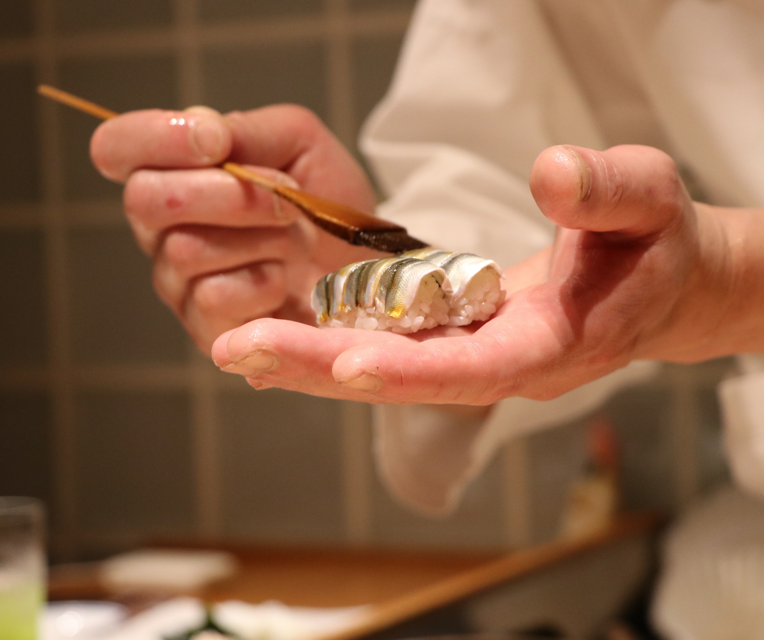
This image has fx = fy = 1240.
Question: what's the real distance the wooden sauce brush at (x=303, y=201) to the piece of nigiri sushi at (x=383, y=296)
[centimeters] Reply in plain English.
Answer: ~7.3 cm

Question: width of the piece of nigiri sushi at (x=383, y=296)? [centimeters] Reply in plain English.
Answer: About 2.4 cm across.

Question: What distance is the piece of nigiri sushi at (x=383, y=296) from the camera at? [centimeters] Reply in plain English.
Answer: It's about 42.5 cm away.

